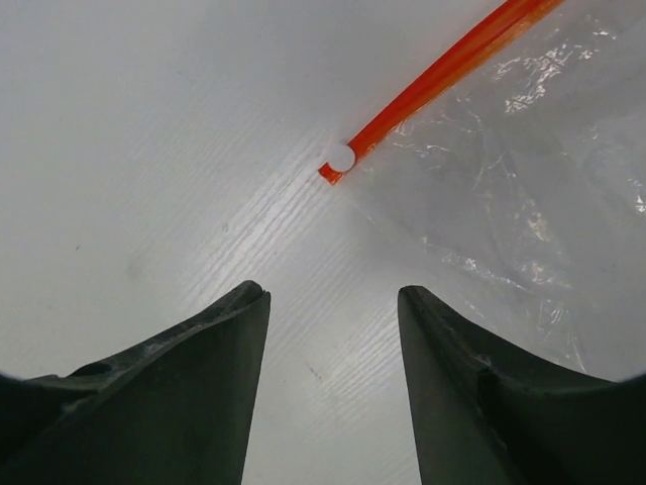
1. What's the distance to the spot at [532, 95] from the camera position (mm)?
Close to 248 mm.
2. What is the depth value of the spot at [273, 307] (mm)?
Maybe 295 mm.
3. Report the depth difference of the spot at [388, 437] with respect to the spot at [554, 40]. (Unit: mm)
61 mm, approximately.
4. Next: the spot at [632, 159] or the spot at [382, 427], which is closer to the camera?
The nearer one is the spot at [632, 159].
